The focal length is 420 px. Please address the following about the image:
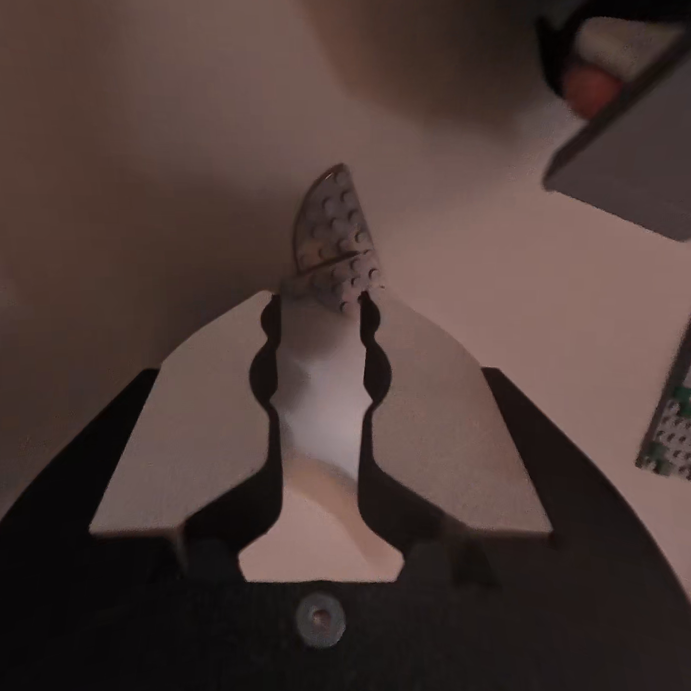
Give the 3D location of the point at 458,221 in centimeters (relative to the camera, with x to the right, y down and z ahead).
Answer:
(4.7, -5.5, 18.1)

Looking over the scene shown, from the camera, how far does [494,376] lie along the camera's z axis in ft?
0.31

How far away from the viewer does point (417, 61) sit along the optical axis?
161 mm

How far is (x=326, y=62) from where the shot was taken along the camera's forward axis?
0.499 feet

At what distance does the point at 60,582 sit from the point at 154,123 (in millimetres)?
144

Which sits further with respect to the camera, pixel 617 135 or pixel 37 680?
pixel 617 135

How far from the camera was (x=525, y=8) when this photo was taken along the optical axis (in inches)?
6.57

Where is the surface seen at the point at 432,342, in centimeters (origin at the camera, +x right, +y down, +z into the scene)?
(2.1, -0.2, 10.5)

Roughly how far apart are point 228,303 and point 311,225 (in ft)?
0.15

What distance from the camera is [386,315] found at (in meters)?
0.11

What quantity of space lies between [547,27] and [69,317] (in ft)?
0.64

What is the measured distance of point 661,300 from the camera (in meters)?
0.22

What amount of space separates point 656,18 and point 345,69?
9.6 centimetres

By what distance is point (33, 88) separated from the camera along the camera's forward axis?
130 millimetres

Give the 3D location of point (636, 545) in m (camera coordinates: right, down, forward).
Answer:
(0.042, 0.028, 0.066)

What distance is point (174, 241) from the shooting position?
153mm

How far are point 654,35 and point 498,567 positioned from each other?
13.3cm

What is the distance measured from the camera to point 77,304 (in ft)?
0.49
